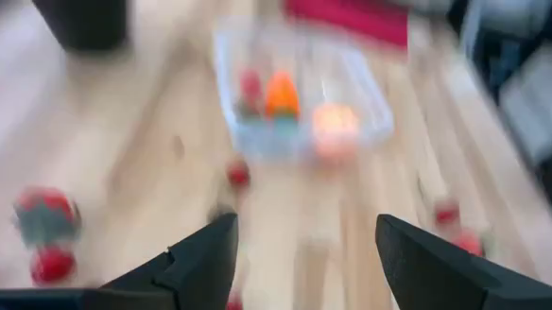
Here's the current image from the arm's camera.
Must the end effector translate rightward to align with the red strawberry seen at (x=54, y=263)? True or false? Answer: false
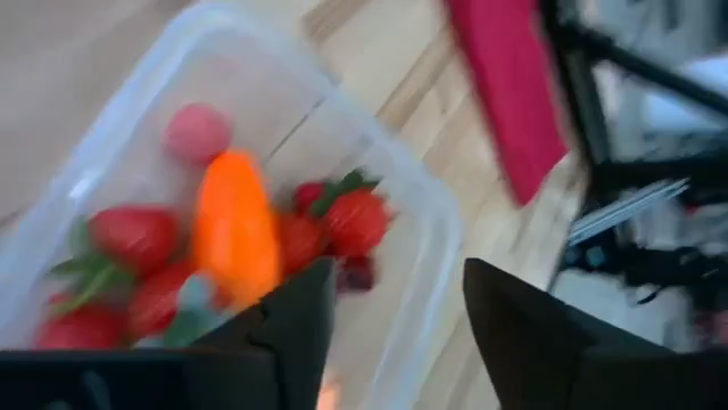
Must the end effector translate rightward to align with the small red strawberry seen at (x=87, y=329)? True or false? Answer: false
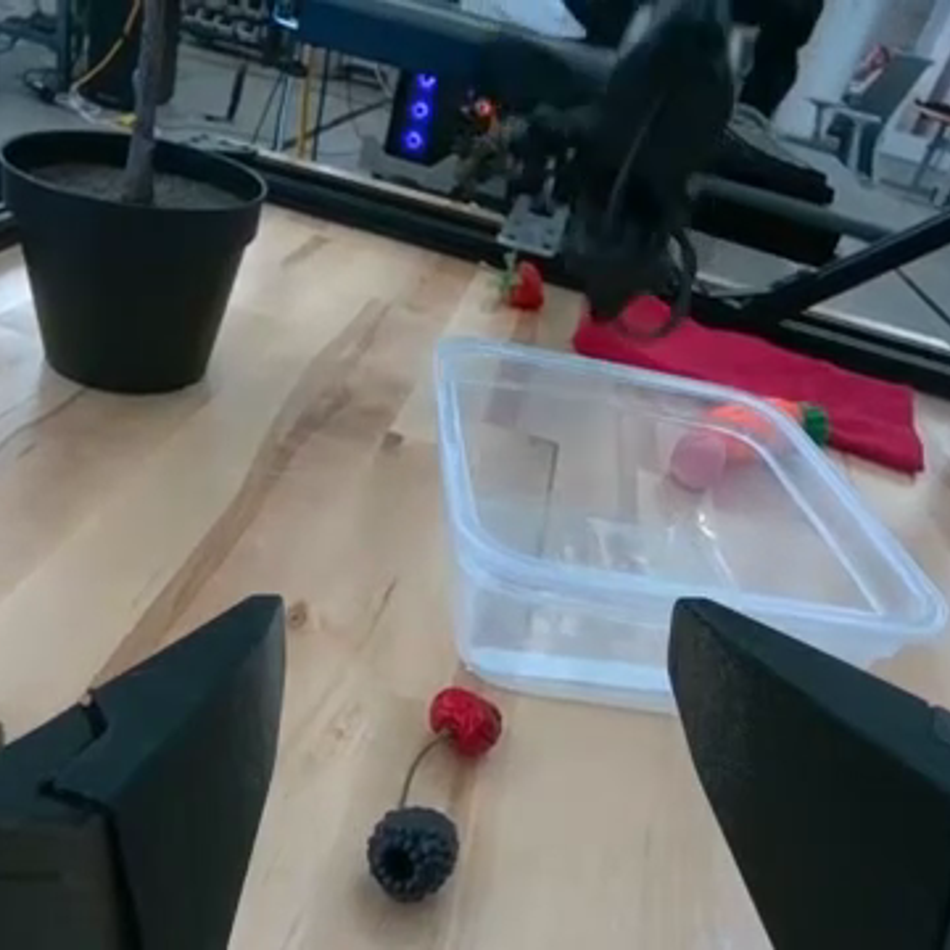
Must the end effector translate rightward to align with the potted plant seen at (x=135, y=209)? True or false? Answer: false
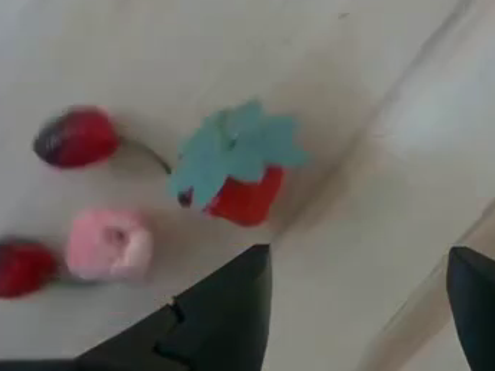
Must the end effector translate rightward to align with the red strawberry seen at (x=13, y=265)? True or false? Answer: false
